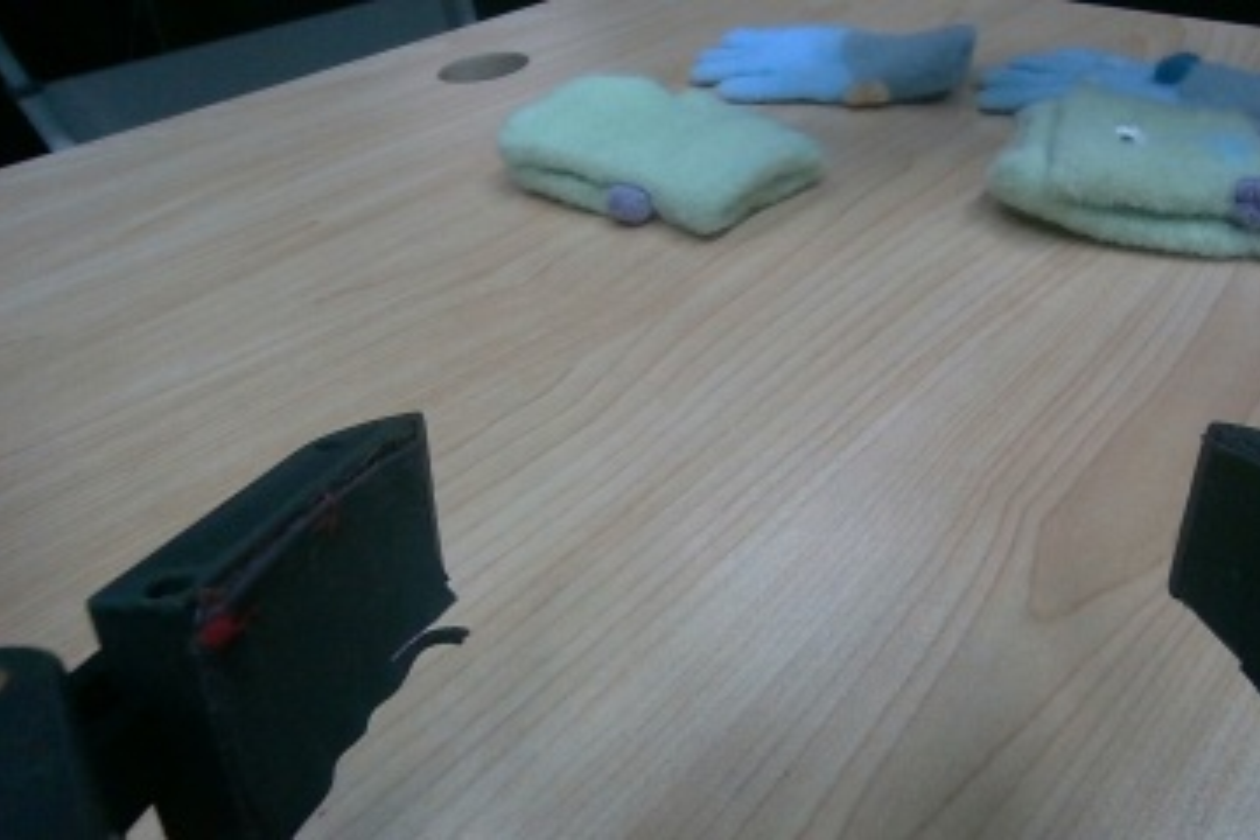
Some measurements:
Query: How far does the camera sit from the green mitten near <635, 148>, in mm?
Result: Close to 267 mm.
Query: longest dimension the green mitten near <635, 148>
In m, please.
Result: It comes to about 0.111 m.
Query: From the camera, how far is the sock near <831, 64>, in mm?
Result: Its depth is about 343 mm.
